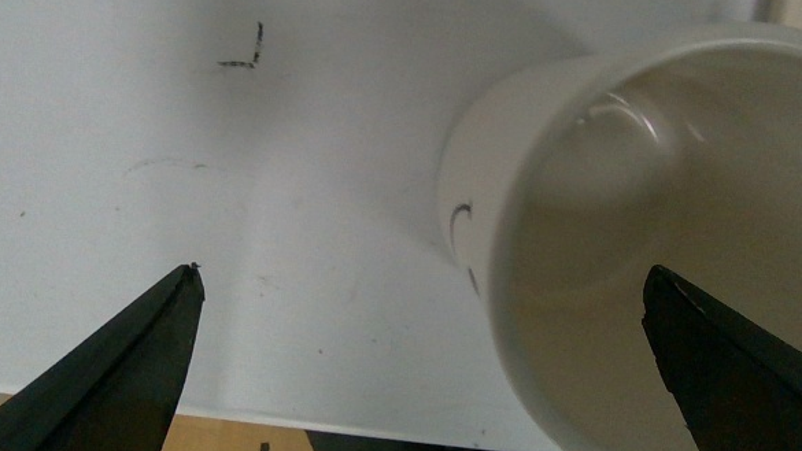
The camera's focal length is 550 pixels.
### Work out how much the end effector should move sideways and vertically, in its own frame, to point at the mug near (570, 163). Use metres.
0.062 m to the right and 0.028 m down

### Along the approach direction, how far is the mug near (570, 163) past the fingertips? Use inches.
roughly 3.1 in

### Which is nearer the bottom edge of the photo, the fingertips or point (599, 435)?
point (599, 435)

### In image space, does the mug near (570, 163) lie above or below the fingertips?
above

